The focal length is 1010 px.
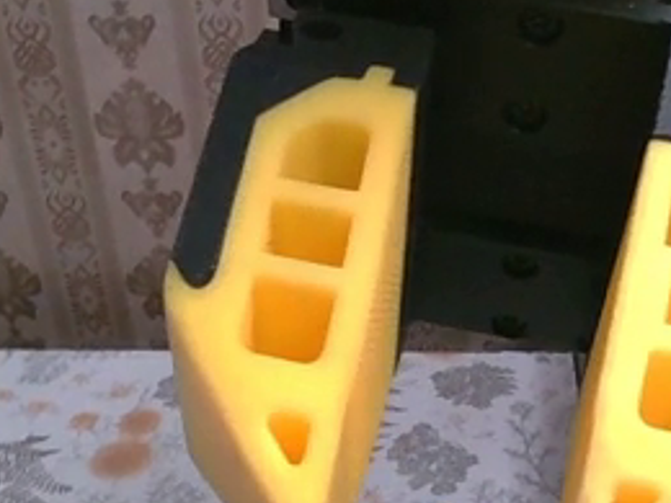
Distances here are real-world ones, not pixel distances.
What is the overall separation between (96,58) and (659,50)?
0.664 metres

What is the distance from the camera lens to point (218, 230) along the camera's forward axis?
0.129 metres

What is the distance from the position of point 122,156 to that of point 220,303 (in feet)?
2.270

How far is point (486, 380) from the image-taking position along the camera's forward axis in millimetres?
722

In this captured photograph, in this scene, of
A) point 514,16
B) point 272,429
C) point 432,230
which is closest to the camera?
point 272,429

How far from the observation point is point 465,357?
0.752 metres

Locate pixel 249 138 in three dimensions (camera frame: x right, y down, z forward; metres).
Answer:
(-0.011, -0.015, 0.136)

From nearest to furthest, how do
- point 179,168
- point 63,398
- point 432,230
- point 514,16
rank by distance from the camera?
point 514,16, point 432,230, point 63,398, point 179,168

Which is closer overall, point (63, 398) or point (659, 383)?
point (659, 383)

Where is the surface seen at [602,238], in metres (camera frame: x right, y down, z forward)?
(0.046, -0.002, 0.170)

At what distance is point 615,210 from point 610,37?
3.1 cm

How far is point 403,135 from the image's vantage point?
13.5 cm

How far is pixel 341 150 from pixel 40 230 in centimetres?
73.6

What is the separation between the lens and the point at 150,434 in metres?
0.694

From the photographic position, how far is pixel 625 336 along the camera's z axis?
0.117 m

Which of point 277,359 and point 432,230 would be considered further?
point 432,230

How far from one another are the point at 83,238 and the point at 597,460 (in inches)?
29.91

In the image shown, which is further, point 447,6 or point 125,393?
point 125,393

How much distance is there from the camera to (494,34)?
15.2 cm

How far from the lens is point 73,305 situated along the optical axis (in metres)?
0.865

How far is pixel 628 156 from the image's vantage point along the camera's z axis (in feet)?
0.516

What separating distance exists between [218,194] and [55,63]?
2.222 ft

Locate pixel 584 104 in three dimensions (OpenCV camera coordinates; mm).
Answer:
(38, -23, 154)
